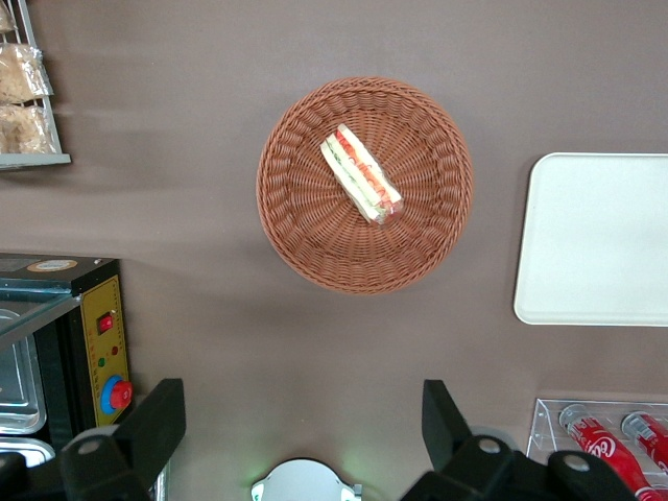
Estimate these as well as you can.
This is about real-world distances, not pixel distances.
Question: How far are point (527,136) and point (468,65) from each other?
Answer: approx. 13.2cm

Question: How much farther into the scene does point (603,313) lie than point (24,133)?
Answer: approx. 9.3cm

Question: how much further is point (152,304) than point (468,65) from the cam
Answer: approx. 10.4cm

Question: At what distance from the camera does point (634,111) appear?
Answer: approx. 56.6cm

